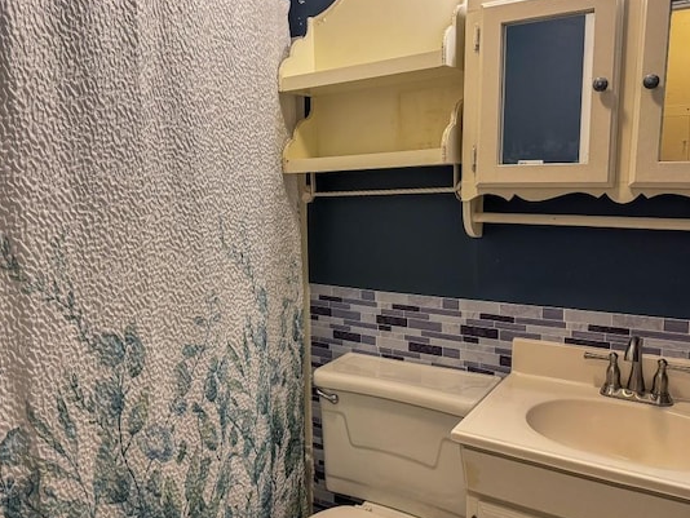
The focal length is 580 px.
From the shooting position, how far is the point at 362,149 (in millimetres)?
1761

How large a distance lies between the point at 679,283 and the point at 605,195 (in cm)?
26

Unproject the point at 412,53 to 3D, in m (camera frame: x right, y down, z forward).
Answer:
(0.19, -0.58, 1.62)

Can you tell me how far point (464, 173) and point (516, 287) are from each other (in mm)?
359

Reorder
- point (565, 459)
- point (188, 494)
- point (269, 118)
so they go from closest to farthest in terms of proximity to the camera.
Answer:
point (565, 459)
point (188, 494)
point (269, 118)

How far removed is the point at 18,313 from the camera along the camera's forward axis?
3.20ft

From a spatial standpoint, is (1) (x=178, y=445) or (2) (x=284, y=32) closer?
(1) (x=178, y=445)

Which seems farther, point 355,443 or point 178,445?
point 355,443

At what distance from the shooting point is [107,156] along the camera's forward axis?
113cm

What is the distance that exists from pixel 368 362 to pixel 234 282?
1.76 ft

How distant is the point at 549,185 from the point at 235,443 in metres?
1.04

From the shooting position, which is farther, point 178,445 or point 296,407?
point 296,407

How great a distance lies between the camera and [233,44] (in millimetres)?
1466

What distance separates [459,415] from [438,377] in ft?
0.60

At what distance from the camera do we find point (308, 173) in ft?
6.08

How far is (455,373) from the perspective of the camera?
66.6 inches

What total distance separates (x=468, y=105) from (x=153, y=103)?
2.44 feet

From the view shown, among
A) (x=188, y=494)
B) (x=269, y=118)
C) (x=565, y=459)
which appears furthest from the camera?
(x=269, y=118)

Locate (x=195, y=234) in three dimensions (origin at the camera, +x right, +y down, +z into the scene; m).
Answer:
(-0.36, -0.06, 1.37)

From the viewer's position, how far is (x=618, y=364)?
145cm

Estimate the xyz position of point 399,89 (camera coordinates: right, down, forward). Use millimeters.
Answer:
(158, -491, 1674)

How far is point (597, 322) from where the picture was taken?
1.49 m

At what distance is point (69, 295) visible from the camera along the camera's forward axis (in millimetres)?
1058
